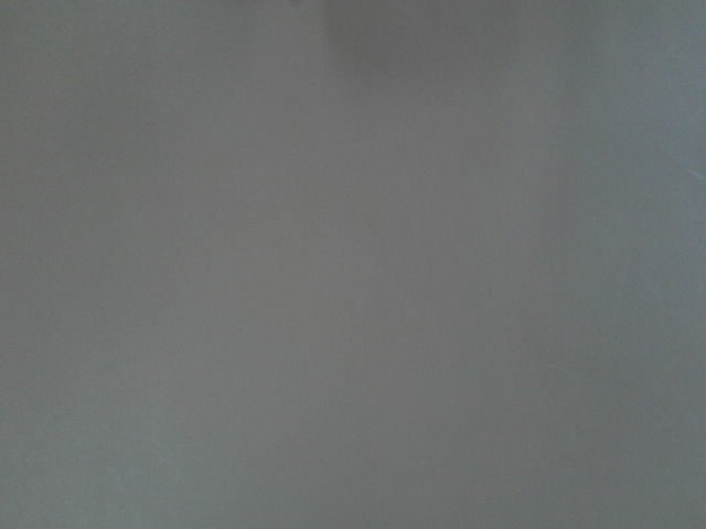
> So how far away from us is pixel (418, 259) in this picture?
~0.344 m
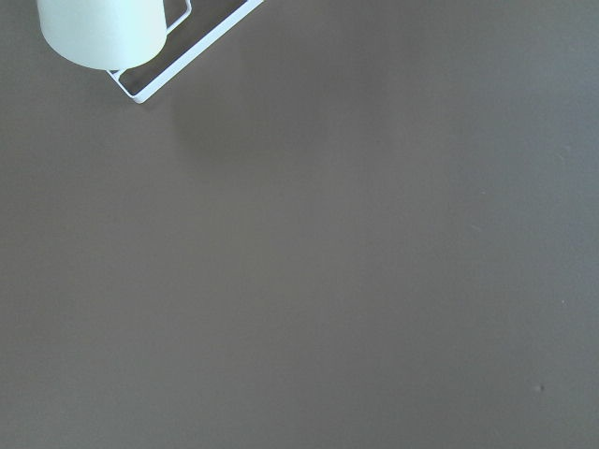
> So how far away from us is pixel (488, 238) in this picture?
~0.351 m
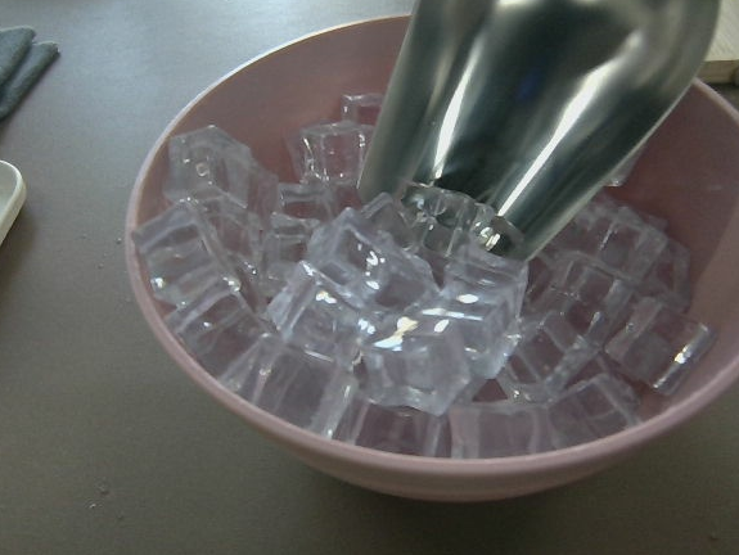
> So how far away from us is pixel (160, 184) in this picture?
~0.203 m
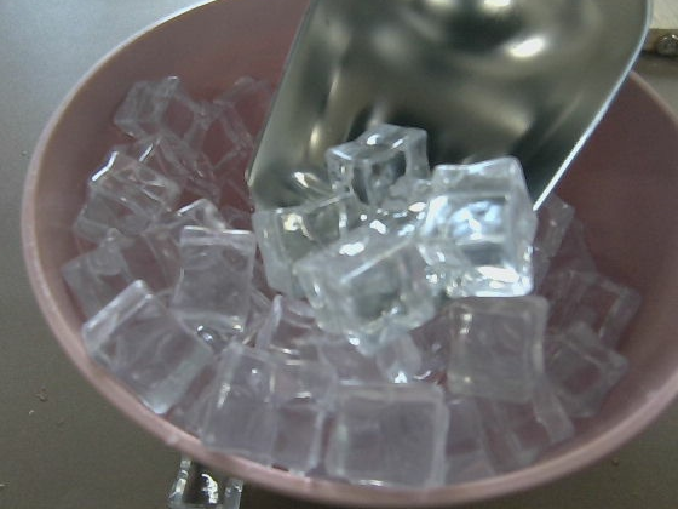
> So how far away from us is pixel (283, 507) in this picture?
~0.200 m
